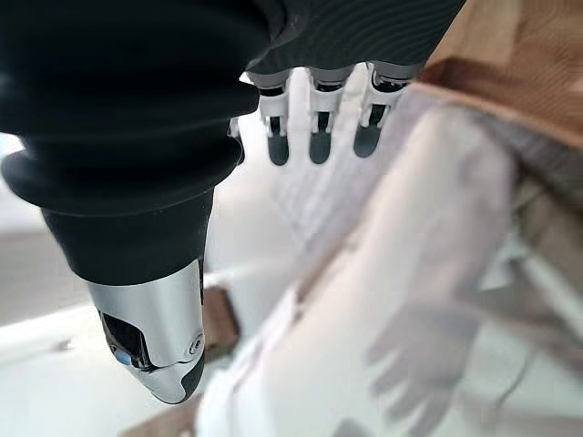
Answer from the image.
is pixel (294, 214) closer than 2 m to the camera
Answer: yep
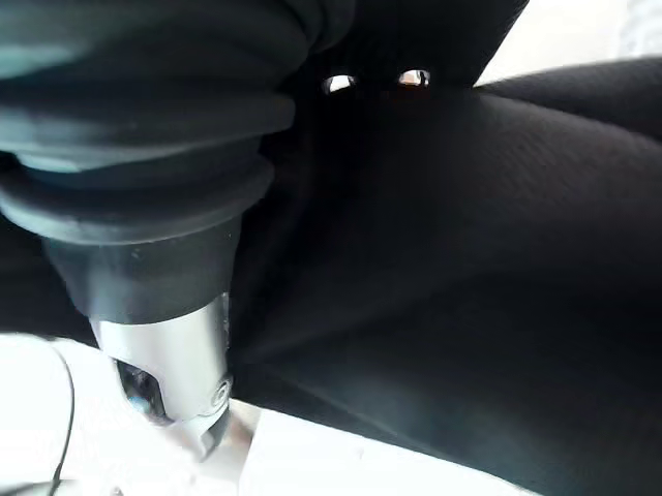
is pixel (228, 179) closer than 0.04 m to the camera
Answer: nope
